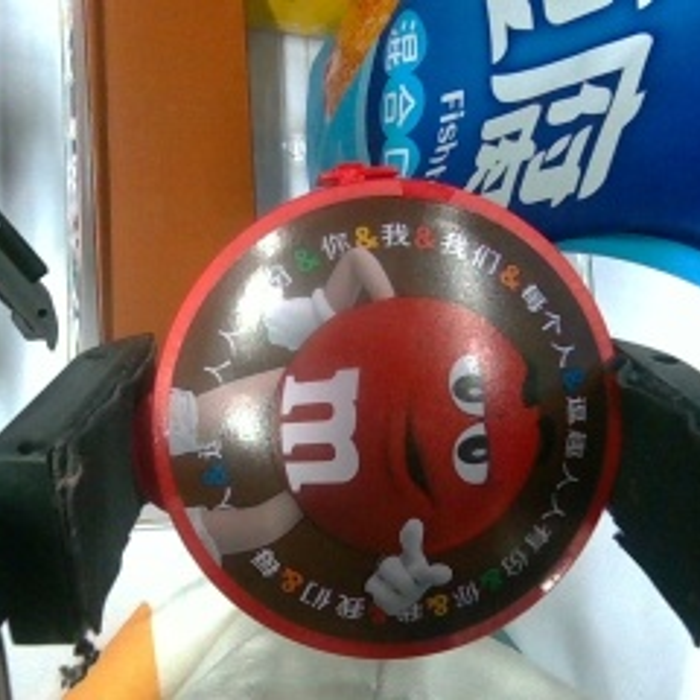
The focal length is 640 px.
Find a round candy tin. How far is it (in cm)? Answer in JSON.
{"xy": [386, 412], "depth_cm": 8.7}
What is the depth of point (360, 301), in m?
0.085
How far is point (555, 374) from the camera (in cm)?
8.7
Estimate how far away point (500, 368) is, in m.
0.087
